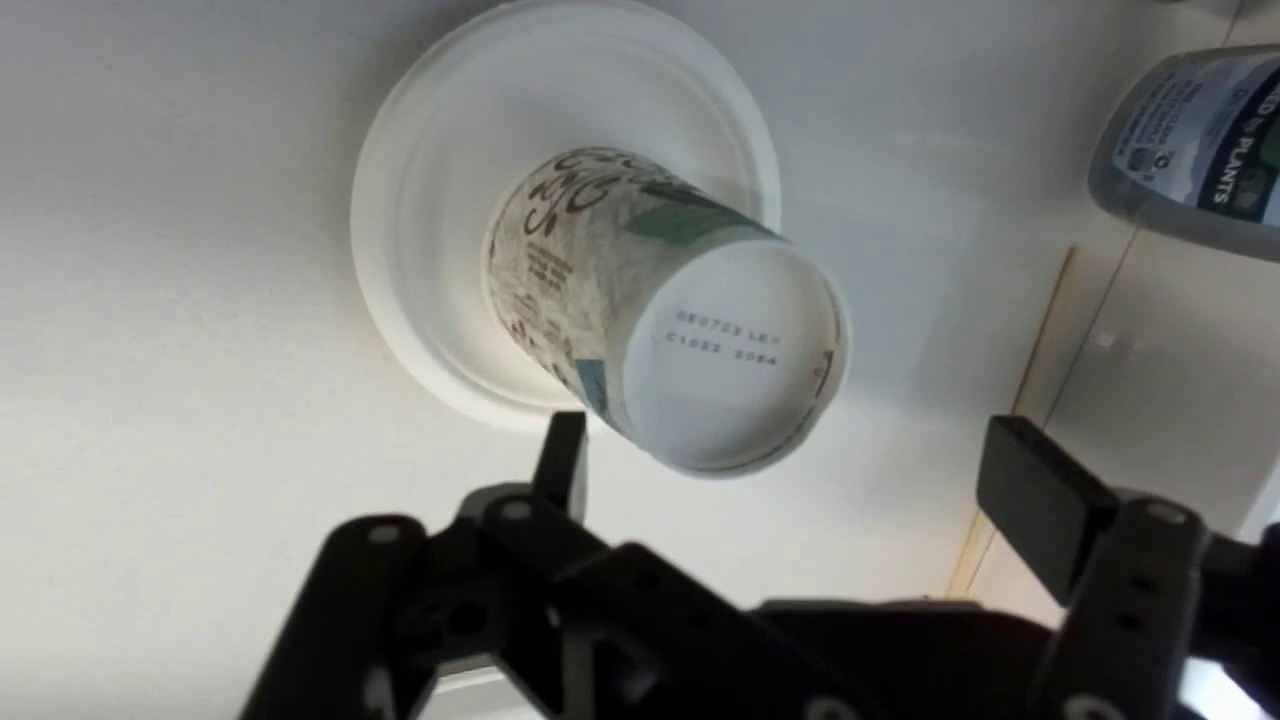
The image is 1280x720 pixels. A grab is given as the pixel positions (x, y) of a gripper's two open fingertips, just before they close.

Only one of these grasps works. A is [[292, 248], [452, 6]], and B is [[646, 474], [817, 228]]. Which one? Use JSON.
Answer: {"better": "B", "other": "slips"}

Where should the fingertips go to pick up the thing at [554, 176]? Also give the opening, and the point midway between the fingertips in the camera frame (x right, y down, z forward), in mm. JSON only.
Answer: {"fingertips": [[601, 460], [772, 176]], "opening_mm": 90, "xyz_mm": [11, -11, 199]}

